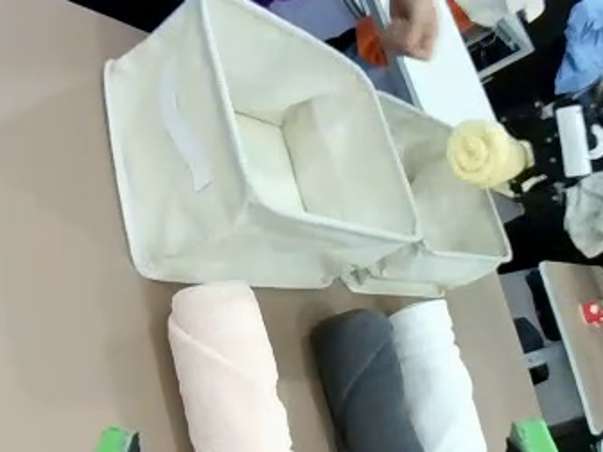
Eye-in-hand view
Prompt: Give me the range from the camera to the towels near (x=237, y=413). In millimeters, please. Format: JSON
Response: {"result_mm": 470}

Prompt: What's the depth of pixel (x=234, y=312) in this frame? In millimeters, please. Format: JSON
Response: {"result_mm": 502}

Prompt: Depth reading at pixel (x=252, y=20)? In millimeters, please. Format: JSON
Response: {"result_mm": 597}

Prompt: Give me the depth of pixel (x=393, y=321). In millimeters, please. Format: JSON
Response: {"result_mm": 783}

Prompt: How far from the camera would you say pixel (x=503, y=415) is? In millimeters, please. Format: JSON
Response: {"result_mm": 986}

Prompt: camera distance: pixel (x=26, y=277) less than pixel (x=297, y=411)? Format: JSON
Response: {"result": true}

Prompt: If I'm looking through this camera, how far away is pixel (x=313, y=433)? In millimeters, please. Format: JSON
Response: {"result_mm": 611}

